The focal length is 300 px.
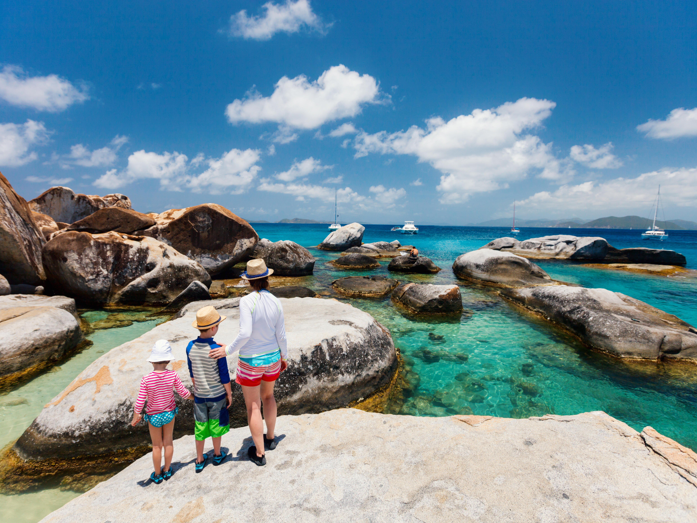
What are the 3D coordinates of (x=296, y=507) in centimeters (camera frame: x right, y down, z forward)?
(-48, 220, 266)

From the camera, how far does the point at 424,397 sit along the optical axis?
6.21m

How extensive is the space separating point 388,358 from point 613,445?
3766mm

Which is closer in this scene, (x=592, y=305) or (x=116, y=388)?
(x=116, y=388)

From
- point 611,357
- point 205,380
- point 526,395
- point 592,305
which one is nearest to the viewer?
point 205,380

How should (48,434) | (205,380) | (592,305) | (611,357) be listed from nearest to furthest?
(205,380) < (48,434) < (611,357) < (592,305)

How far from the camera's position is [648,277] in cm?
2144

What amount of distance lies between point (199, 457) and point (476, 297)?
13218 mm

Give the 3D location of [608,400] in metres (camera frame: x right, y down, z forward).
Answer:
(5.20, 2.81, 6.37)

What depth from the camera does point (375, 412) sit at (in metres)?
5.06

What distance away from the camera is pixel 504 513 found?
252 cm

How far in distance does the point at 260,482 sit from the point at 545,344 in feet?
29.3

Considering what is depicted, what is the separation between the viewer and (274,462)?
10.8 feet

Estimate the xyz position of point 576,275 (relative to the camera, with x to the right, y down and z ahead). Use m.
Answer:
(15.74, 1.01, 21.97)

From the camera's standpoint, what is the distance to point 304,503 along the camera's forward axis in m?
2.71

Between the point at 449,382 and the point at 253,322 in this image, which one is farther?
the point at 449,382

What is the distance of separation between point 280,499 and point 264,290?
2.03 metres

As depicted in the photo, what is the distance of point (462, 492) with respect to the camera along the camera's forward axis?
9.12ft

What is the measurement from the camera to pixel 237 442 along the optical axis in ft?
12.1

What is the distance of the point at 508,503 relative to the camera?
8.67 ft

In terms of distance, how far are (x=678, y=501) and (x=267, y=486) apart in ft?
11.5

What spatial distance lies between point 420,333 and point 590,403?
4230 millimetres

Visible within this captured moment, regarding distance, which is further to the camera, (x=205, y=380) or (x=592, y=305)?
(x=592, y=305)
